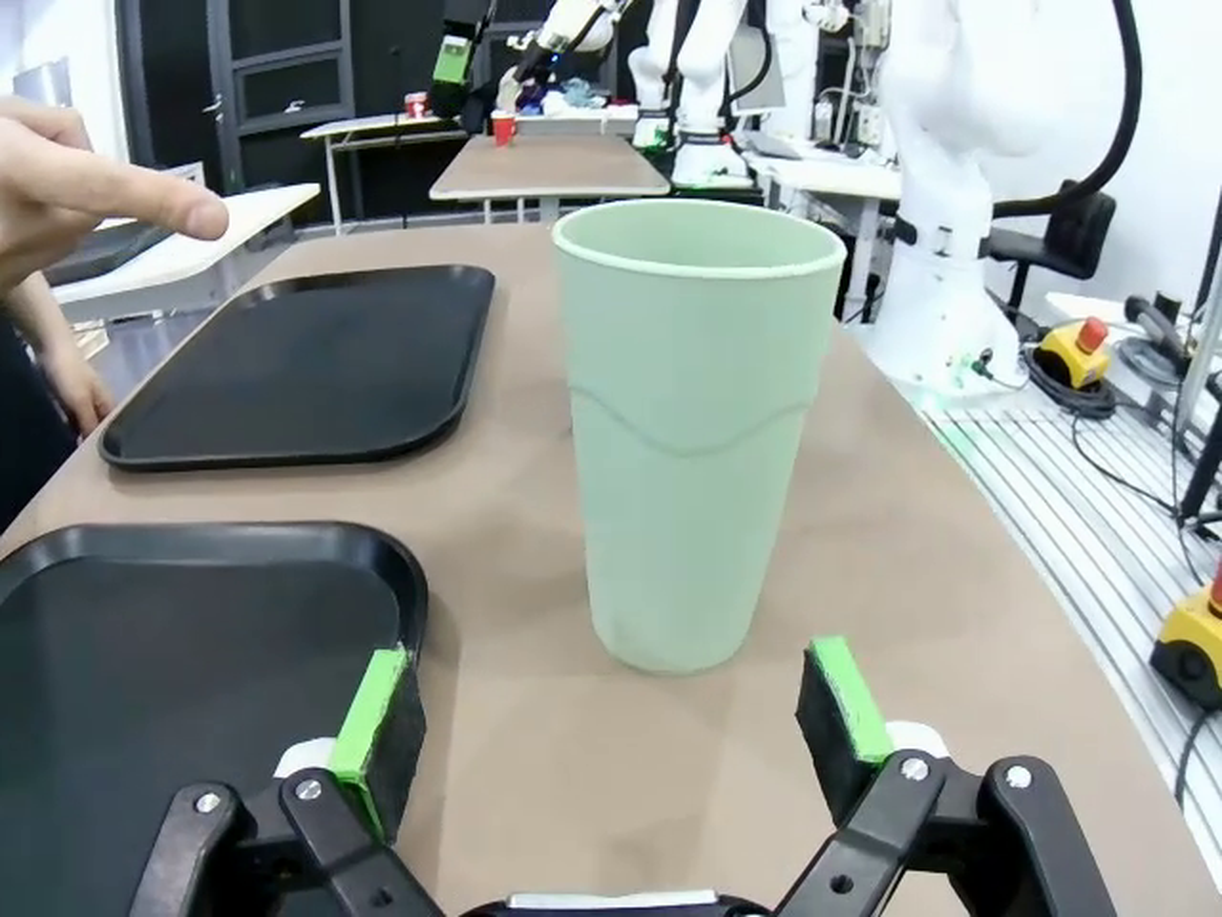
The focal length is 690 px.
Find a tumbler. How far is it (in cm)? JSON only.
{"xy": [695, 430], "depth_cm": 19.2}
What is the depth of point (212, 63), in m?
3.665
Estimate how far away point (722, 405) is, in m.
0.187
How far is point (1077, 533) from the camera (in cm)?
55.4
